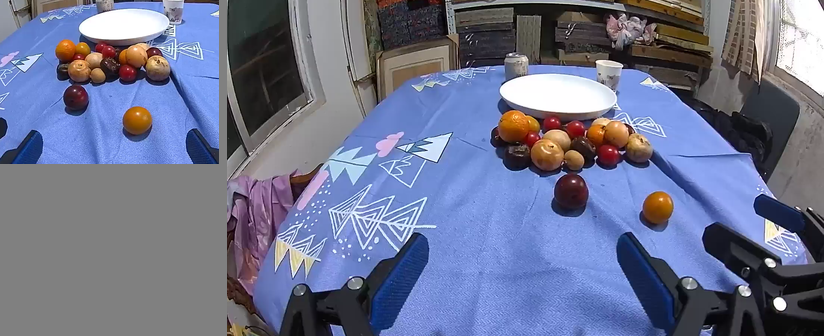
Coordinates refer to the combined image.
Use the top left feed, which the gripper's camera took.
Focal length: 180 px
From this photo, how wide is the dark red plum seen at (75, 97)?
Around 4.2cm, I'd say.
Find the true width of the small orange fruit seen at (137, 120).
It measures about 4.0cm.
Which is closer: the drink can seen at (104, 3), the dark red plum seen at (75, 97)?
I'd say the dark red plum.
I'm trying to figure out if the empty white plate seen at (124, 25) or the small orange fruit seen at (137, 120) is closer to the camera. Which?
The small orange fruit is in front.
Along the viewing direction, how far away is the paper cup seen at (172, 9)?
Maybe 49.4cm.
